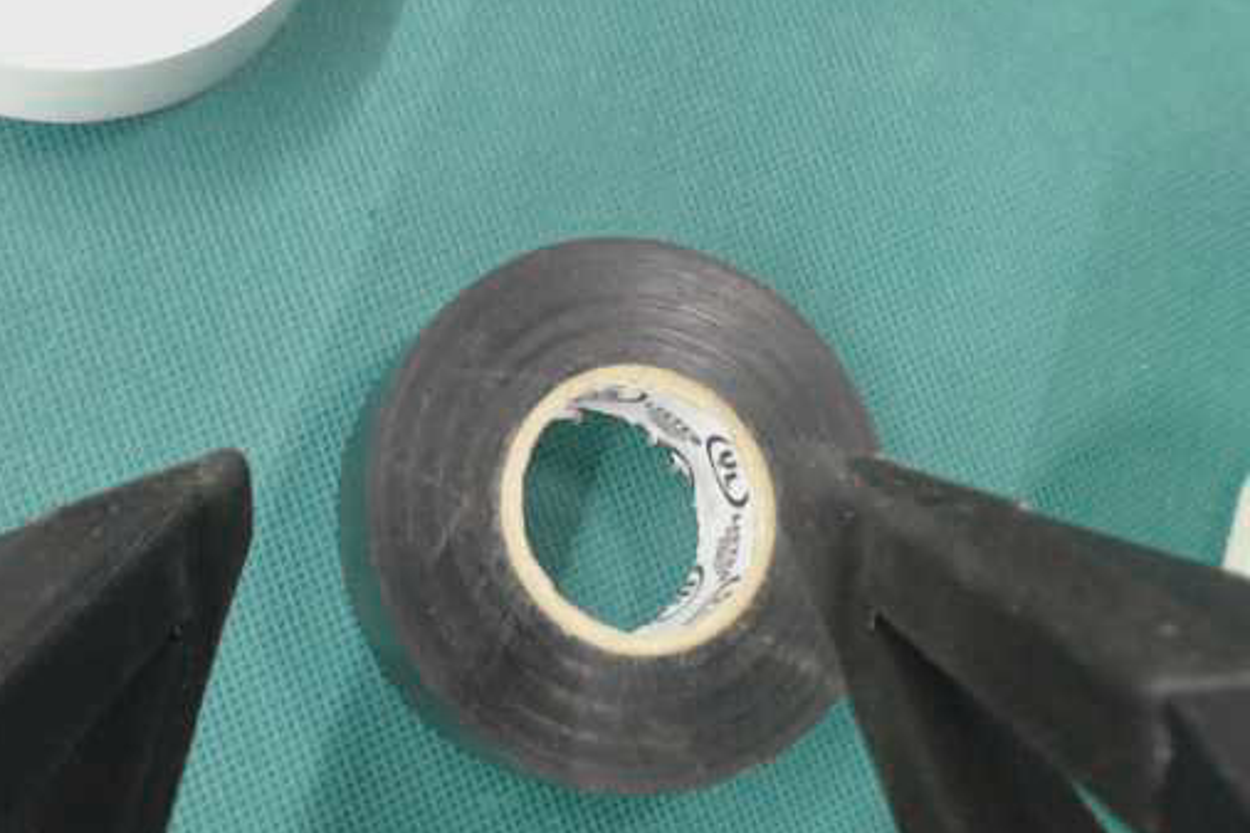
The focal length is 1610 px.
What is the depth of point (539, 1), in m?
0.23
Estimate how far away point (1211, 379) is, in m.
0.25
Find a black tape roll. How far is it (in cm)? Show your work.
Location: (648, 334)
Edge pixels: (565, 783), (639, 241)
Apparent size = √((639 − 565)² + (783 − 241)²) = 547 px
Actual size ≈ 6.9 cm
Depth = focal length × actual size / apparent size = 1610 × 6.9 / 547 = 20.3 cm
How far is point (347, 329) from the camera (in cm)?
21.5
